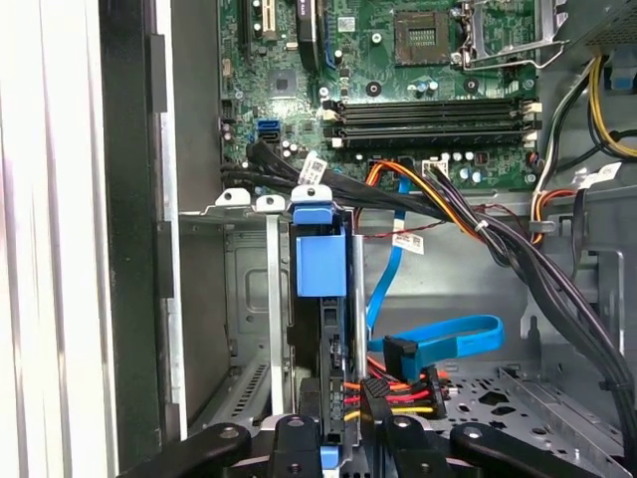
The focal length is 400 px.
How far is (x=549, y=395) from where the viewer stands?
277 millimetres

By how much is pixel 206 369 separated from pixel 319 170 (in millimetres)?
145

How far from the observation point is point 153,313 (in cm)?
15.9

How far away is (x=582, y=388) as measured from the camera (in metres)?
0.262

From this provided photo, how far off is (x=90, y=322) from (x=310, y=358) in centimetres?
25.6

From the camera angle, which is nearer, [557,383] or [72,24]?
[557,383]

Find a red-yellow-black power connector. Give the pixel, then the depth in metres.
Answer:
(397, 385), 0.177 metres

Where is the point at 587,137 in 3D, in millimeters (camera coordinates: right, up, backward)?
(214, 85, -309)

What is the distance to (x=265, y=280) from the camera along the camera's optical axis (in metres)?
0.327

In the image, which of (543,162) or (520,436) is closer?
(520,436)

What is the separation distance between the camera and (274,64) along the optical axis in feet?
1.022

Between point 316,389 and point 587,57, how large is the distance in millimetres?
312

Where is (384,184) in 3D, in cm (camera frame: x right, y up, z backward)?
(5.3, 4.7, -30.8)

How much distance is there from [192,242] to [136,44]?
0.393ft

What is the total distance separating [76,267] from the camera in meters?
0.342

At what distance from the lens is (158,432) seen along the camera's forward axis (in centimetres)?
16.0

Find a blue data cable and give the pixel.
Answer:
(478, 343)

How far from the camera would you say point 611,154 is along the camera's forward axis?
10.78 inches

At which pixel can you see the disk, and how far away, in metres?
(320, 263), 0.172 metres

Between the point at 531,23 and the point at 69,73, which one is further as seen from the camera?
the point at 69,73
